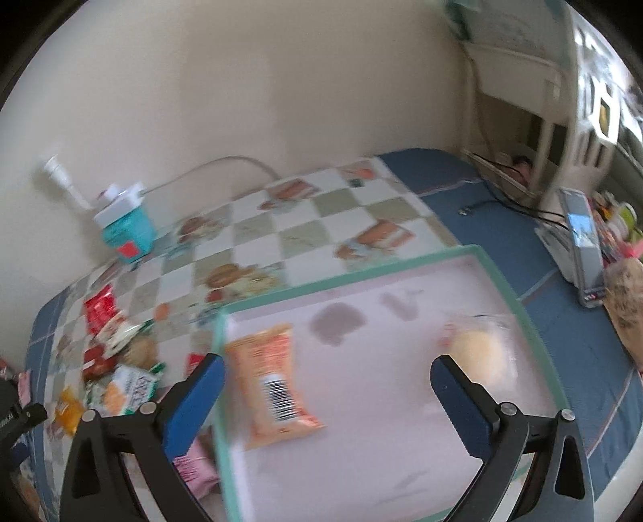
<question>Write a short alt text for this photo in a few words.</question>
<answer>Gripper above packaged snacks and a tray</answer>
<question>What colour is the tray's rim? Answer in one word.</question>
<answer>Green</answer>
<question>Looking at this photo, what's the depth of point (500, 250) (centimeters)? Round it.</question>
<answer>About 27 centimetres from the camera.</answer>
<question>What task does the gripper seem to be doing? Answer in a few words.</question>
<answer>Sorting packaged snacks</answer>
